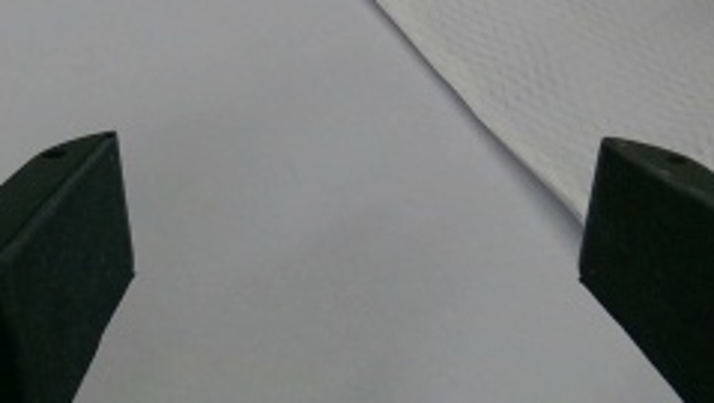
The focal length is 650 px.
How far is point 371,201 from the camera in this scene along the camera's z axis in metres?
0.223

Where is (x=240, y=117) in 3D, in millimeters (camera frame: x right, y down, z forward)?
(-43, -30, 233)

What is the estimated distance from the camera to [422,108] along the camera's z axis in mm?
249

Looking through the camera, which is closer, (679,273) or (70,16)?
(679,273)

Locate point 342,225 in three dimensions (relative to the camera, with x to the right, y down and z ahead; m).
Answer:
(-0.005, 0.008, 0.216)

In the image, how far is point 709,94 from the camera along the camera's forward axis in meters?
0.272

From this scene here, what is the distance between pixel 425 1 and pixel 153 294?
0.556 feet

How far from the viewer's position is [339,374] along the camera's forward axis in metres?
0.189

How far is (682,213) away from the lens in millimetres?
90

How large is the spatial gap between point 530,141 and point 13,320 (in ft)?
0.677

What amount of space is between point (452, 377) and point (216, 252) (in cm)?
8.1

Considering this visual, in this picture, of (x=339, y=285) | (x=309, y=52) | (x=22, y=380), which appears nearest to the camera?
(x=22, y=380)

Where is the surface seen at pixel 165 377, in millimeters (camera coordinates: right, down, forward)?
(-54, 50, 180)

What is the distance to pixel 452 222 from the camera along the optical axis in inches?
8.80

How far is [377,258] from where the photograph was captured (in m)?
0.211

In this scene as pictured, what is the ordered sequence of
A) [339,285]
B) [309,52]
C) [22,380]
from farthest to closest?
[309,52] → [339,285] → [22,380]

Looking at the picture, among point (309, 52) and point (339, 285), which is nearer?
point (339, 285)

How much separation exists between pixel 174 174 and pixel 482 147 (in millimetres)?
112

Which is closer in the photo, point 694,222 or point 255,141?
point 694,222

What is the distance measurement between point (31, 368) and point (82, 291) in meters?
0.015

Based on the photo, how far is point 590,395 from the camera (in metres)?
0.199

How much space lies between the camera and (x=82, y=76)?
0.761 ft

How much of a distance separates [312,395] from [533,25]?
0.185 m
